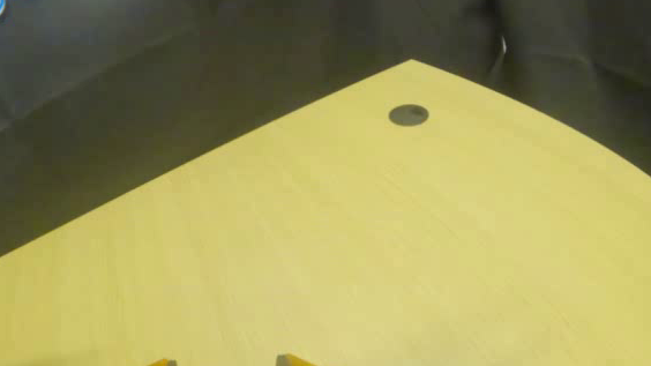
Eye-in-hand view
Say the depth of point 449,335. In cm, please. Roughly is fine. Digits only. 25
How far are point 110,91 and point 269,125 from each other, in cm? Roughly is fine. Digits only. 25
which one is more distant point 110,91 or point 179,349 point 110,91
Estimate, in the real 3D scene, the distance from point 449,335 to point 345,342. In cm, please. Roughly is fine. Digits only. 8
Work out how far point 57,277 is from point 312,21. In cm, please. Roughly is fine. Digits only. 57
